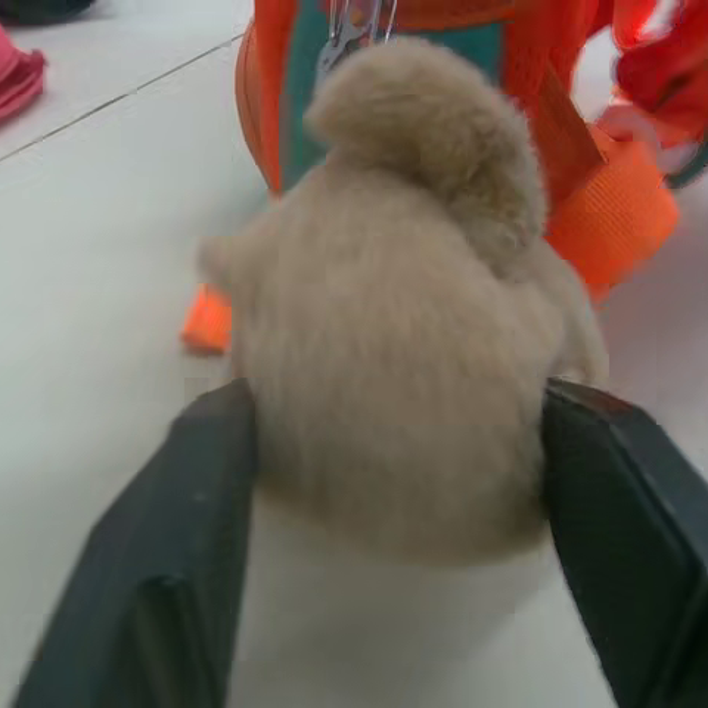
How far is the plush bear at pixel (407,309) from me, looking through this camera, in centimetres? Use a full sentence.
The camera sees the plush bear at pixel (407,309) at a depth of 8.3 centimeters.
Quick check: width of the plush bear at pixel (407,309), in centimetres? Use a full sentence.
The real-world width of the plush bear at pixel (407,309) is close to 6.1 centimeters.
